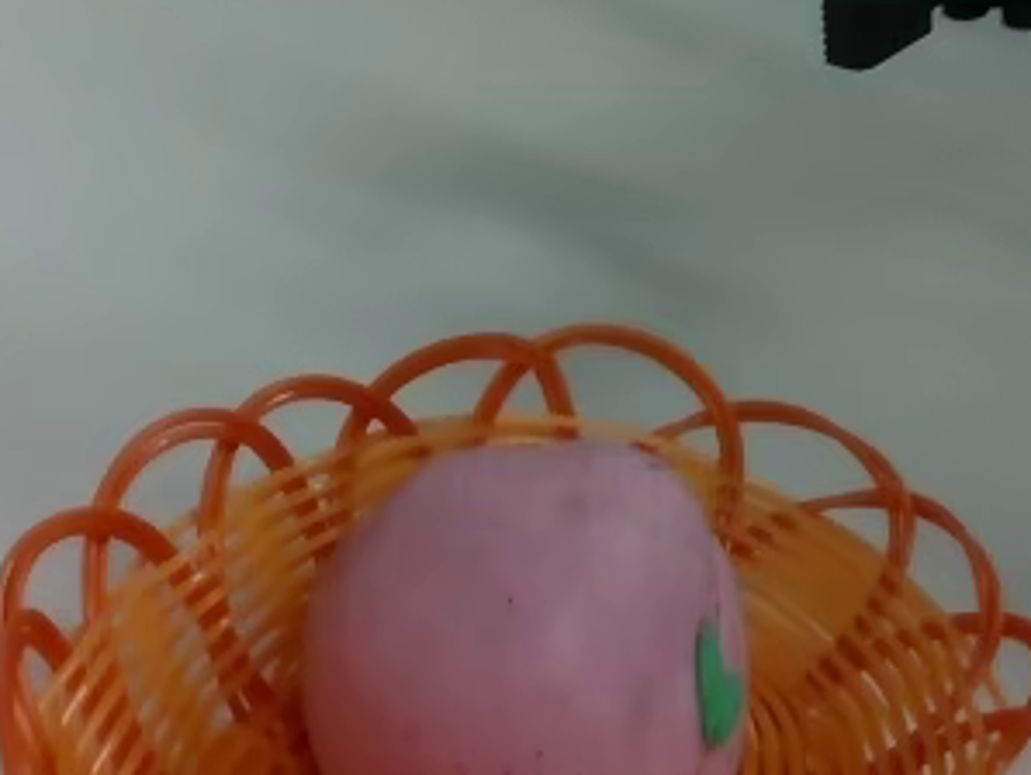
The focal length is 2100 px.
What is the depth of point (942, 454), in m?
0.437
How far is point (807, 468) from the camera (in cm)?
41.8
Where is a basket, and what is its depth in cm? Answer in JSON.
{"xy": [147, 752], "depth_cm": 26.6}
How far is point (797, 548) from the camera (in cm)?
34.0
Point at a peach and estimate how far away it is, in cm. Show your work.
Position in the image: (531, 676)
Edges: (302, 683), (742, 683)
Apparent size = 742 - 302 = 440 px
Real size ~ 5.6 cm
Depth = focal length * real size / apparent size = 2100 * 5.6 / 440 = 26.7 cm
